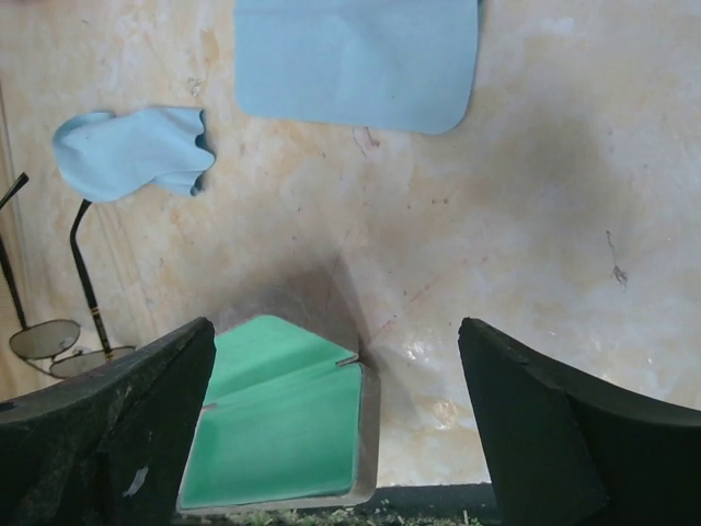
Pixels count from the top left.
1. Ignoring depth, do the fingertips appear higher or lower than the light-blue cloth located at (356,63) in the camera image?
The fingertips are lower in the camera image.
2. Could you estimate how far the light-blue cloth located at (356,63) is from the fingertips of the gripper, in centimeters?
12.5 cm away.
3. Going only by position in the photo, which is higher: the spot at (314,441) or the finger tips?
In the photo, the finger tips appear higher than the spot at (314,441).
